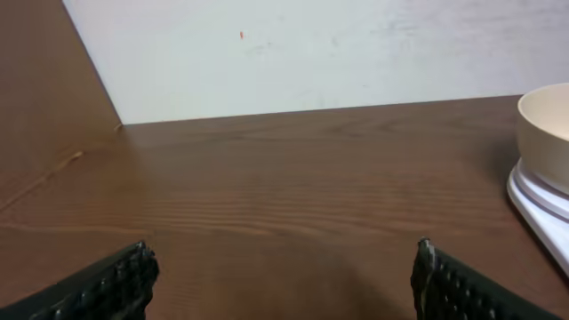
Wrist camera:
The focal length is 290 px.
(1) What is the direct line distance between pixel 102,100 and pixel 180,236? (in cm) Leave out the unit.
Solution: 47.8
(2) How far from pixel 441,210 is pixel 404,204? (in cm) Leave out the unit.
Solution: 3.8
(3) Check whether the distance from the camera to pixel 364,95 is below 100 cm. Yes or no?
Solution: Yes
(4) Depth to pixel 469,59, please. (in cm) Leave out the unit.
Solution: 51.6
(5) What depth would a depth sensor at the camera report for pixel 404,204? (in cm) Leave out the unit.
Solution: 33.6
